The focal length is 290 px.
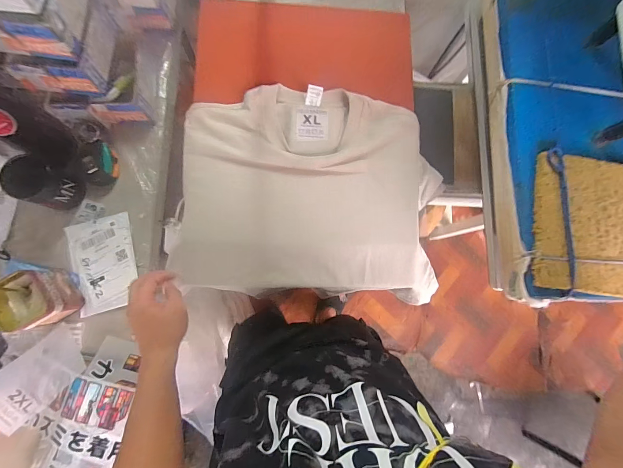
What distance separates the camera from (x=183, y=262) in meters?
0.49

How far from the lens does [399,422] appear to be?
260 mm

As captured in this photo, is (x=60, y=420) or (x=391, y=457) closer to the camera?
(x=391, y=457)

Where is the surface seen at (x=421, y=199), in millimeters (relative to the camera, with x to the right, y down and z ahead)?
(225, -71, 589)

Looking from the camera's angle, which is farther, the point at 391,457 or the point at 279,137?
the point at 279,137

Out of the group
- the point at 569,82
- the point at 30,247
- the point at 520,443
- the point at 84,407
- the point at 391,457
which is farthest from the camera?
the point at 520,443

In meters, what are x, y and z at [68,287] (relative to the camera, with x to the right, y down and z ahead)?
(-0.470, 0.103, 0.556)

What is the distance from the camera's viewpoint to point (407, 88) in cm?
54.2

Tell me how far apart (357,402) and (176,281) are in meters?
0.35

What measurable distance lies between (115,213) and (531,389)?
1899 millimetres

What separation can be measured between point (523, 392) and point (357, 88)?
1.69 meters

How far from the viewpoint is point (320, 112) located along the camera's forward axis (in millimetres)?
510

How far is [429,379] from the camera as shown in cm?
137.7

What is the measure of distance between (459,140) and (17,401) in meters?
1.01

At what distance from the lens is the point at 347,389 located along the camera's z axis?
32.3 centimetres

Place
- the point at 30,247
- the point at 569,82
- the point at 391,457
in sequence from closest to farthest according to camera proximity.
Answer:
the point at 391,457 → the point at 569,82 → the point at 30,247

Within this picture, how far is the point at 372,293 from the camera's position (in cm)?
140.5

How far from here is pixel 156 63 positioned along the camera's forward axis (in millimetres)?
645

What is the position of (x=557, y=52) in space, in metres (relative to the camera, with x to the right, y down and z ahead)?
(0.360, -0.265, 0.421)

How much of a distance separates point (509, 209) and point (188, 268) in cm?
51.2

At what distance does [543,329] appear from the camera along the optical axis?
147.2 centimetres

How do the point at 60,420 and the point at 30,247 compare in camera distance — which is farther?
the point at 30,247

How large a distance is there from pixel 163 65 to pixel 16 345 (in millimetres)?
661
